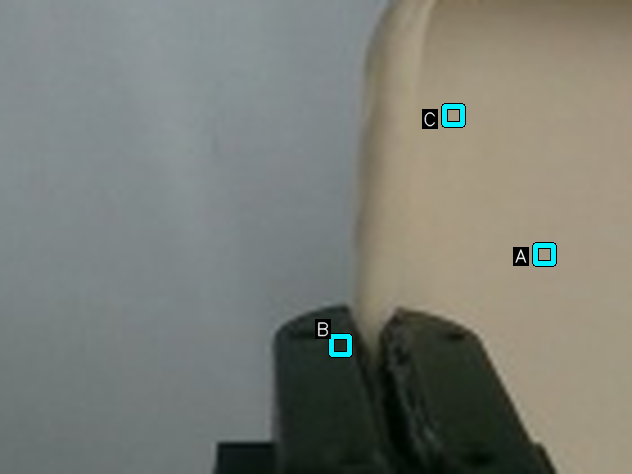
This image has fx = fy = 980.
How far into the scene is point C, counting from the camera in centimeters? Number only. 9.5
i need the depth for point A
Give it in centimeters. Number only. 9.7
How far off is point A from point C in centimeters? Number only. 1.6
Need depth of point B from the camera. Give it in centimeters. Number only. 8.7
